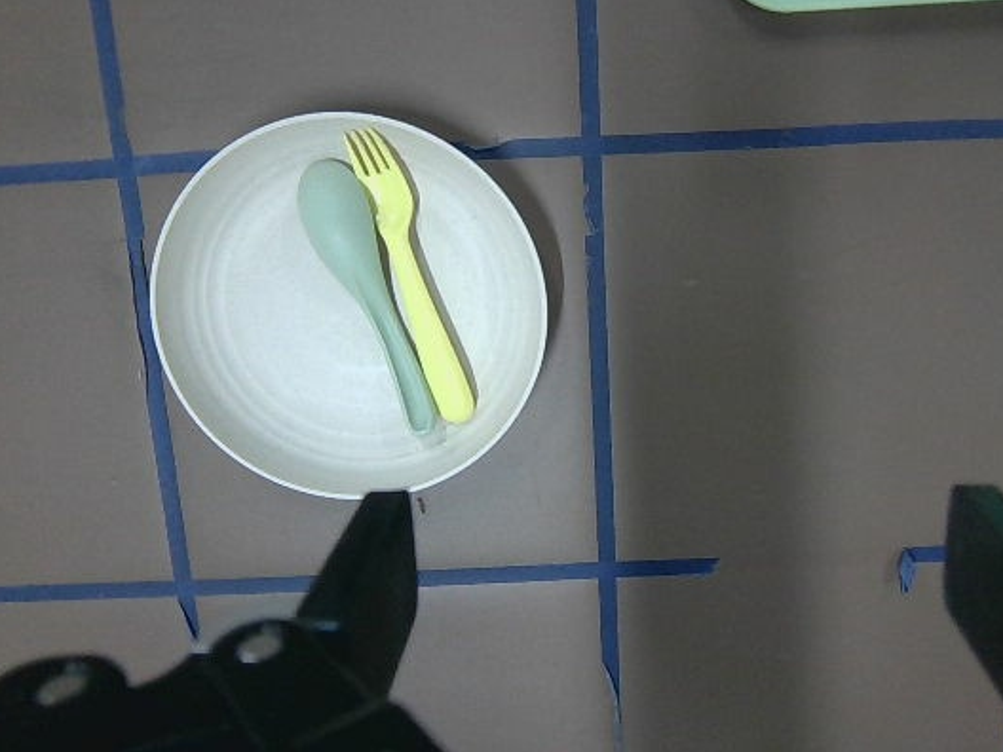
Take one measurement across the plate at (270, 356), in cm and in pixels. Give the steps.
Real size ~ 19.3 cm
Edge pixels: (155, 328), (541, 279)
Size in pixels = sqrt((541 - 155)**2 + (328 - 279)**2) = 389 px
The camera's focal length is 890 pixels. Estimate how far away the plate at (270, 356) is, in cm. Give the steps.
Depth = focal length * real size / size in pixels = 890 * 19.3 / 389 = 44.2 cm
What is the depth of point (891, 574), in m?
0.500
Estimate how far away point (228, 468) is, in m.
0.483
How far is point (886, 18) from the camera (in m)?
0.438
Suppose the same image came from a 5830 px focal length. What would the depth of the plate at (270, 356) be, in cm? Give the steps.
Depth = focal length * real size / size in pixels = 5830 * 19.3 / 389 = 289.3 cm
